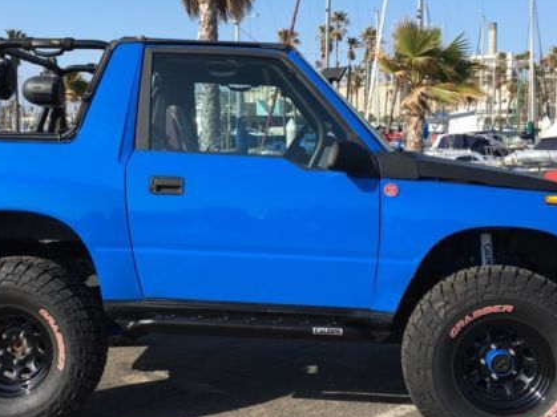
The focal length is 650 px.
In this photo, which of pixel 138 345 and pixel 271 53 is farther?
pixel 138 345

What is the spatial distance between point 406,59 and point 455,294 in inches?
376

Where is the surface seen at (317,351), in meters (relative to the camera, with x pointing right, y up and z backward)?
(0.30, -1.11, -5.16)

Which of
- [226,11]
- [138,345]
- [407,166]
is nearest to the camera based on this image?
[407,166]

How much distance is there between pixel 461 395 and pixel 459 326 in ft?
1.18

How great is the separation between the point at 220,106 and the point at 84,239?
3.47ft

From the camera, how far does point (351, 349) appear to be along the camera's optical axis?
521 cm

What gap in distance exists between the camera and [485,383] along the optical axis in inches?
139

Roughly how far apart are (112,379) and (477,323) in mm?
2428

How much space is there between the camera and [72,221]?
11.2 feet

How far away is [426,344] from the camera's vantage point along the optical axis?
11.1 ft

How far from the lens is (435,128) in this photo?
4082cm

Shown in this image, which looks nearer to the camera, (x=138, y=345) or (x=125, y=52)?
(x=125, y=52)

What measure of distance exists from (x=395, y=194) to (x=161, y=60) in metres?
1.48

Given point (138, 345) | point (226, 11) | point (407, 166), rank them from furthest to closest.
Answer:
point (226, 11), point (138, 345), point (407, 166)

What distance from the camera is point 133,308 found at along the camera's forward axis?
353 cm

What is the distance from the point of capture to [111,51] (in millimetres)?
3616

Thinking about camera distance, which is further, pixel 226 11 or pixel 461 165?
pixel 226 11

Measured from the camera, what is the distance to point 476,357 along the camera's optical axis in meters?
3.52

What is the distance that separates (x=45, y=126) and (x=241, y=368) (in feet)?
7.64

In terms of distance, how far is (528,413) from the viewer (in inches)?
136

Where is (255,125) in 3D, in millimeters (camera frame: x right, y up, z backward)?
(-125, 460, -3599)

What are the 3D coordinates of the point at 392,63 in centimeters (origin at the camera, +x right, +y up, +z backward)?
(219, 279, -1248)
